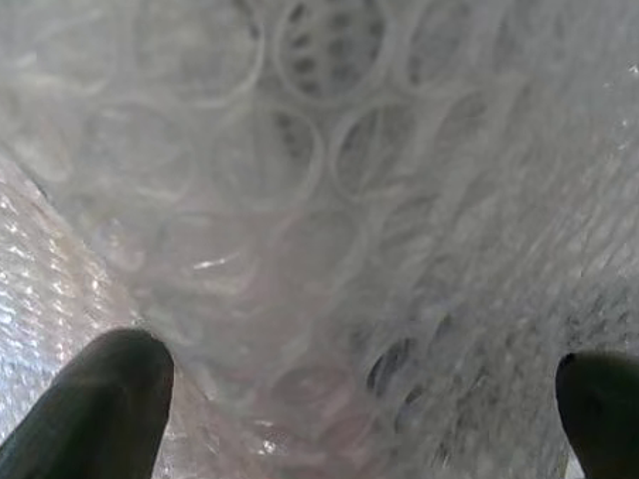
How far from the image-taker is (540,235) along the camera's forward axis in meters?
0.12

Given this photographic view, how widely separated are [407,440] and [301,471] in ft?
0.07

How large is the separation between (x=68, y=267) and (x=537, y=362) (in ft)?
0.35

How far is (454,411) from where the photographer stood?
0.12m

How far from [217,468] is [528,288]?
7.4cm

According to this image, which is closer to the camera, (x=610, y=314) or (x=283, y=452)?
(x=283, y=452)

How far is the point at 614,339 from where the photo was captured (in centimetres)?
15.9

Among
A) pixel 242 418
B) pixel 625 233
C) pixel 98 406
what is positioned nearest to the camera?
pixel 98 406

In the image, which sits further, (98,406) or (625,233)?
(625,233)

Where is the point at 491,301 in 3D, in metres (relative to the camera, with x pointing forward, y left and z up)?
(0.113, -0.034, -0.012)

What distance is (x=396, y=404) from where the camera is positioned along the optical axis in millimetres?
103

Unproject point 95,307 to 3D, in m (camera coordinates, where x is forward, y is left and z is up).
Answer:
(0.112, 0.044, -0.013)

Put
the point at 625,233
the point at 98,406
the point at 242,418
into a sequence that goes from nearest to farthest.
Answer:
1. the point at 98,406
2. the point at 242,418
3. the point at 625,233

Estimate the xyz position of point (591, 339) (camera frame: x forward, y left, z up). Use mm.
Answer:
(152, -72, -27)

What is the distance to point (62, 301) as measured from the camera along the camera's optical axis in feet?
0.38

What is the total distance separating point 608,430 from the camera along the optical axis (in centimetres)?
8.5

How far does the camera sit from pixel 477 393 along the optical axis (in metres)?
0.12

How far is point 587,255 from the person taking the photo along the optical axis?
5.21 inches

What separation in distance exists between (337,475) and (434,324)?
0.03m

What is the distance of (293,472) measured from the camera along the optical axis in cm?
10.5

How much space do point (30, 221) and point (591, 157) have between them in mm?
110

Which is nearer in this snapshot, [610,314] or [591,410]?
[591,410]

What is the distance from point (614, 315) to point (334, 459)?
9.4cm
